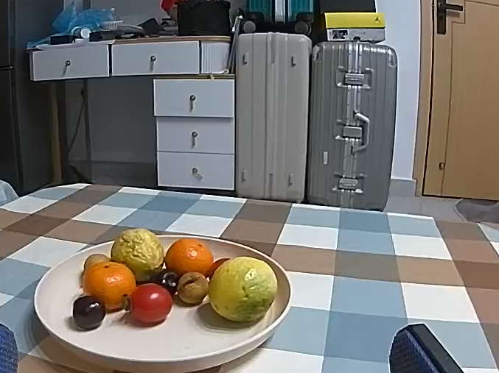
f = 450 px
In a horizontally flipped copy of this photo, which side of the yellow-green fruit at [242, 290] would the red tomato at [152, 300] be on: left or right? right
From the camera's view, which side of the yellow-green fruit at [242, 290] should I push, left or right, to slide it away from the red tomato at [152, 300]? left
